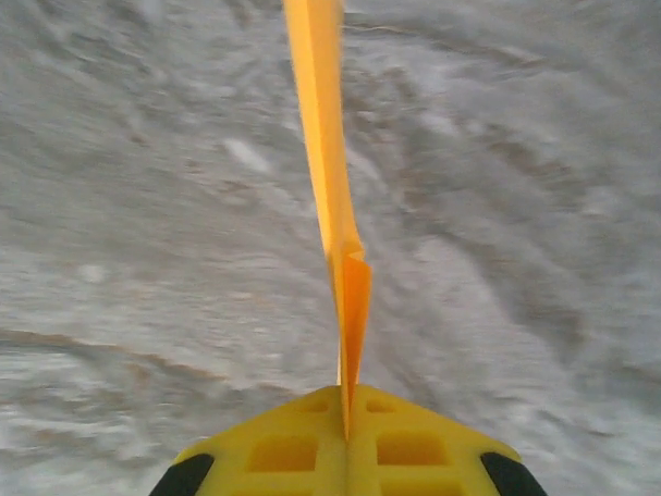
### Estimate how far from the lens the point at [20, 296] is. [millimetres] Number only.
224

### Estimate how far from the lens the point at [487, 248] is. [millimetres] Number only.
329

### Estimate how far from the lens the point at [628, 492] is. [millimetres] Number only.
337

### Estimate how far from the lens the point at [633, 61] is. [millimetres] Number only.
428

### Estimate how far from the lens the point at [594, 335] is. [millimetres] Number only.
351

